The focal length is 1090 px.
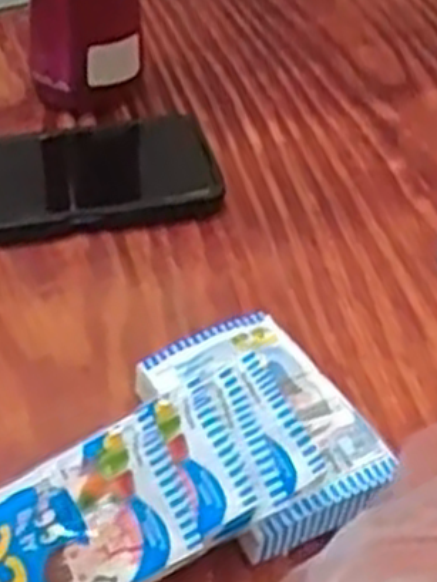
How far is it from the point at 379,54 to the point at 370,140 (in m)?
0.09

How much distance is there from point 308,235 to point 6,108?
0.677ft

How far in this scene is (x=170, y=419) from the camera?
429 mm

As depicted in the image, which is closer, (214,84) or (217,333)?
(217,333)

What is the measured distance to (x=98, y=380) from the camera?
51.7 cm

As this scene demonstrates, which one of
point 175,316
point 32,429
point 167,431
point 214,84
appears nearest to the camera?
point 167,431

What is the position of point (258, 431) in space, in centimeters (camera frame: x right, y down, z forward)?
(1.6, 5.6, 43.5)

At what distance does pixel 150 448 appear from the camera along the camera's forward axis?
0.42 meters

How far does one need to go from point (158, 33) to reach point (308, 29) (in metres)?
0.10

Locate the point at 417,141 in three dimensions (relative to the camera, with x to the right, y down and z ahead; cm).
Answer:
(11.7, -8.8, 66.2)

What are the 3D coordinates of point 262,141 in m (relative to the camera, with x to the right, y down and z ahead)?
(0.026, -0.088, 0.654)

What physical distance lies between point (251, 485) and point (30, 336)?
154 mm

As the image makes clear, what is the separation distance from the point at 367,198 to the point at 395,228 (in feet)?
0.11

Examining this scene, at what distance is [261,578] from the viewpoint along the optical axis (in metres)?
0.43

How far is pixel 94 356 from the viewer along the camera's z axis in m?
0.52

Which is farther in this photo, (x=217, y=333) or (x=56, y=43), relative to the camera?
(x=56, y=43)

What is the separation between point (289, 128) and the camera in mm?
663

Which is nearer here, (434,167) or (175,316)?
(175,316)

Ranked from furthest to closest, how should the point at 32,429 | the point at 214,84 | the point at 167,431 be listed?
the point at 214,84 > the point at 32,429 > the point at 167,431

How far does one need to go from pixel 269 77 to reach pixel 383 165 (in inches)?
4.21

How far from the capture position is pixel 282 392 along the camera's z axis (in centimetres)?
46.7

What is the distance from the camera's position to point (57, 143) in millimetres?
628

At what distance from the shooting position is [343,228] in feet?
1.97
